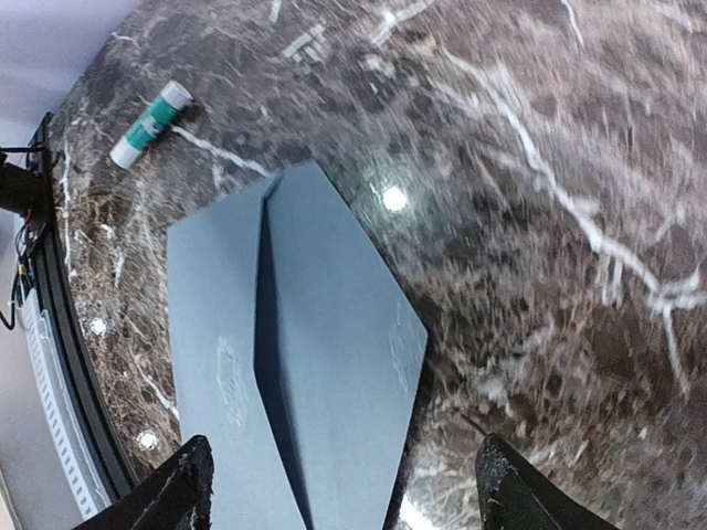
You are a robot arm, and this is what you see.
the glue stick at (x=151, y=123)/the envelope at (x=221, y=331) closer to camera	envelope
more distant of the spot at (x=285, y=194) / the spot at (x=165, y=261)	spot at (x=165, y=261)
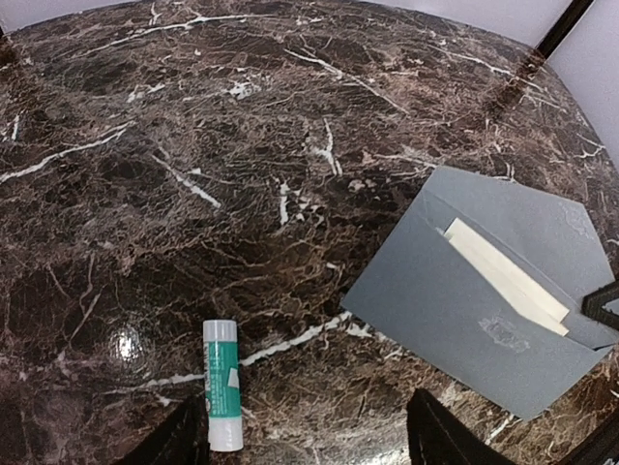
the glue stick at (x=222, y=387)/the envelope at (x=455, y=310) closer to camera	glue stick
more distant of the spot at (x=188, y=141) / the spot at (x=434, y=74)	spot at (x=434, y=74)
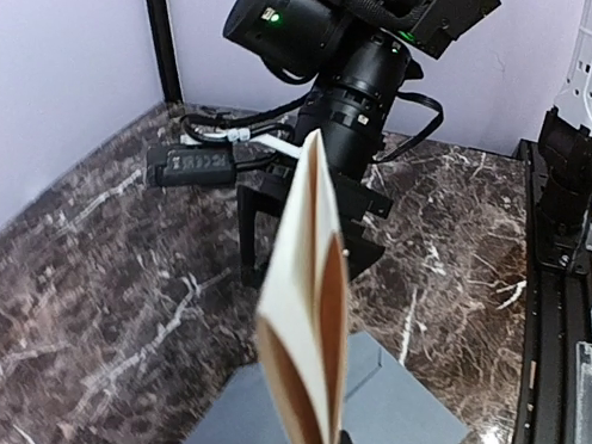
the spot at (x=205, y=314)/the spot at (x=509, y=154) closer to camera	spot at (x=205, y=314)
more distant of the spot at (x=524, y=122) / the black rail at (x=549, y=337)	spot at (x=524, y=122)
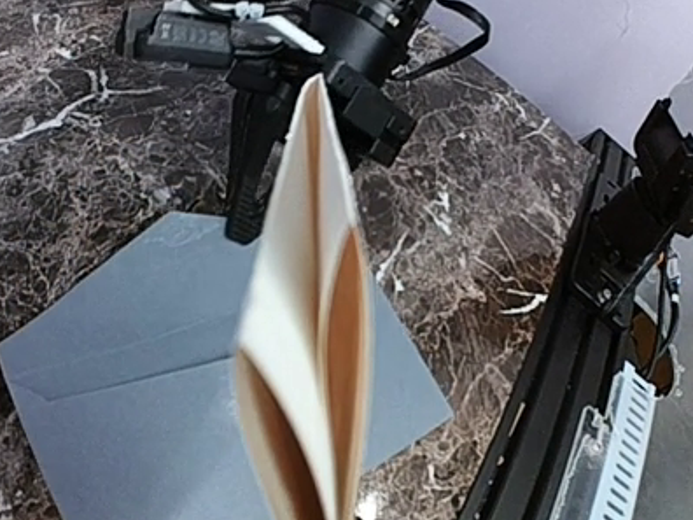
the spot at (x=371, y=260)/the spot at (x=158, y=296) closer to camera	spot at (x=158, y=296)
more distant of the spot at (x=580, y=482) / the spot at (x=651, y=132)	spot at (x=651, y=132)
